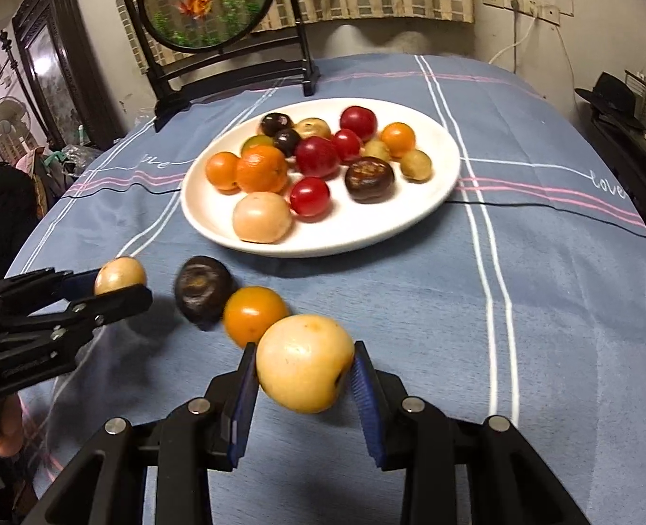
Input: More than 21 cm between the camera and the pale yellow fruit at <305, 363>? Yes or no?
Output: No.
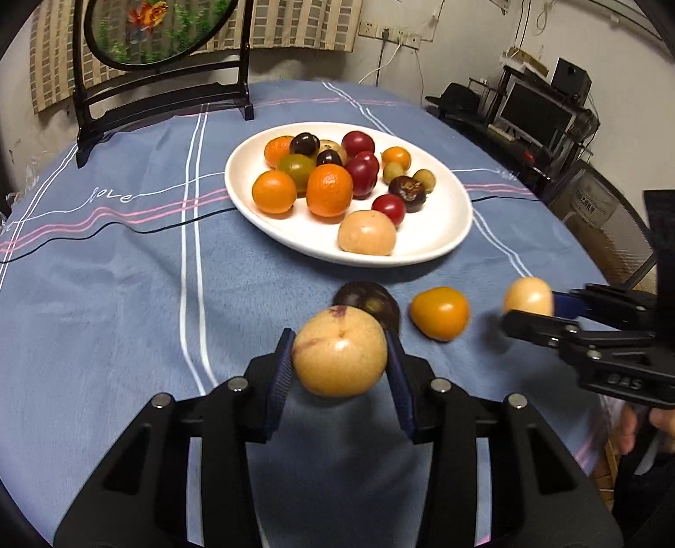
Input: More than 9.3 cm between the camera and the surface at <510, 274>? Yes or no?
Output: Yes.
